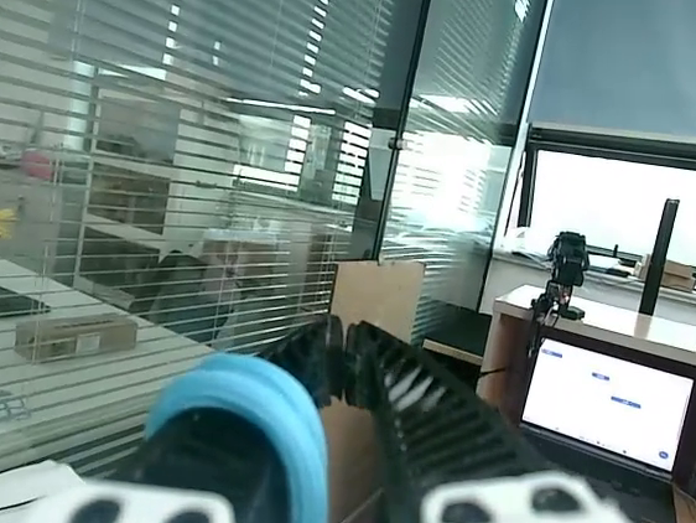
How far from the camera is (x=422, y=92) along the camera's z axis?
123.8 centimetres

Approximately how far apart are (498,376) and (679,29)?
1.25 meters

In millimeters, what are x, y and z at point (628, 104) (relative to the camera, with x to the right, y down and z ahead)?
(884, -494, 1738)

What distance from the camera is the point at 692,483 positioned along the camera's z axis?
110.5 centimetres

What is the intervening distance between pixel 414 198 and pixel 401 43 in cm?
36.3

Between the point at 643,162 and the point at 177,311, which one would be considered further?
the point at 643,162

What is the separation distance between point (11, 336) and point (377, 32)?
78.5 centimetres

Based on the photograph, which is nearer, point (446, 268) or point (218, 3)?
point (218, 3)

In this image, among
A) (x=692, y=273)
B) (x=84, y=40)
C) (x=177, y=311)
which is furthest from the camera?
(x=692, y=273)

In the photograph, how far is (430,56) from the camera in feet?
4.02

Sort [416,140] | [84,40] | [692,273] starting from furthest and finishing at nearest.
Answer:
[692,273]
[416,140]
[84,40]

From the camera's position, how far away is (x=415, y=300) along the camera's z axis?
145.3cm

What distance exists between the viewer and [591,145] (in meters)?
1.84

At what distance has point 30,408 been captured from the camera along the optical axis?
27.45 inches

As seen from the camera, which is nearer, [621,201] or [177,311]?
[177,311]

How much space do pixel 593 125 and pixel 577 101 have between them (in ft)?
0.32

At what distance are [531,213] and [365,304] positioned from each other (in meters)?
1.00

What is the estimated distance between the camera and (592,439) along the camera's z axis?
3.893ft

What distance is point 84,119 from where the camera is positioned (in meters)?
0.63

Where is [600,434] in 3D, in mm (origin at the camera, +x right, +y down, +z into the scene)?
(527, 361, 1179)

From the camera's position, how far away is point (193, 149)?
770 millimetres

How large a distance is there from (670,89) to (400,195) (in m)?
1.02

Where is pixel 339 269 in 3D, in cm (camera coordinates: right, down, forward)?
(-1.6, 1.6, 112.5)
